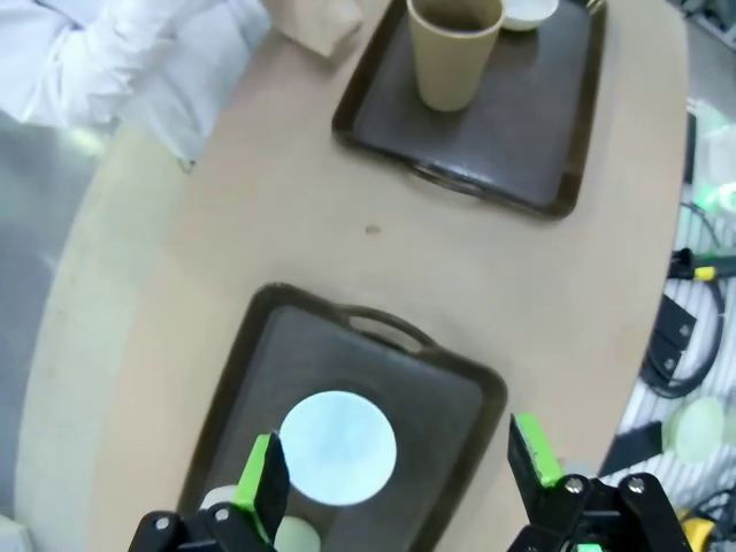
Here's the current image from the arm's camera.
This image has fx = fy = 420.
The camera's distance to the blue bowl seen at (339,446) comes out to 38 centimetres.
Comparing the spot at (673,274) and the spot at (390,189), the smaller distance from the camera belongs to the spot at (390,189).
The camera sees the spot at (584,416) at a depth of 42 centimetres.
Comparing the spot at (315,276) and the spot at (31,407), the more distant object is the spot at (31,407).
